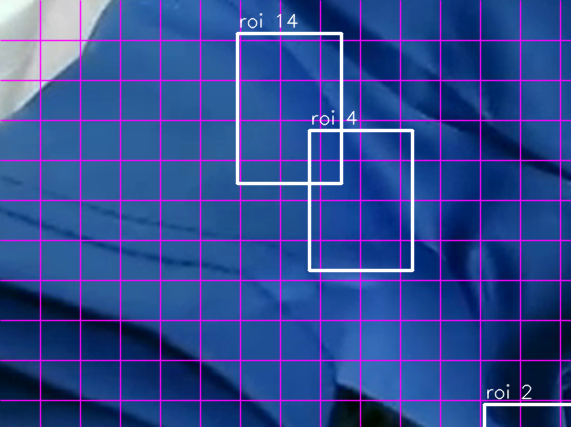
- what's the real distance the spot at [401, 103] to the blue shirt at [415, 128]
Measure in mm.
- 6 millimeters.
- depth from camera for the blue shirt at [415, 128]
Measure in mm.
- 210 millimeters.
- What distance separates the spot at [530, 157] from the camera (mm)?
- 211 millimeters.
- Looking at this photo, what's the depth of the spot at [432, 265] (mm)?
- 210 millimeters.
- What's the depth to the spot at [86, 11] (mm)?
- 214 millimeters.
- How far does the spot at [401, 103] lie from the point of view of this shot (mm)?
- 209 millimeters.
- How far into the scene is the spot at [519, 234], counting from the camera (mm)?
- 215 millimeters.
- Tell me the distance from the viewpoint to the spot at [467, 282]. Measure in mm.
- 215 millimeters.
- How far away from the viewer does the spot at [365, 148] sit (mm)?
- 208 millimeters.
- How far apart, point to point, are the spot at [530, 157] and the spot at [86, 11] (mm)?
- 104 millimeters.
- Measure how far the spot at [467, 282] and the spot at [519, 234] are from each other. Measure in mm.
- 16 millimeters.
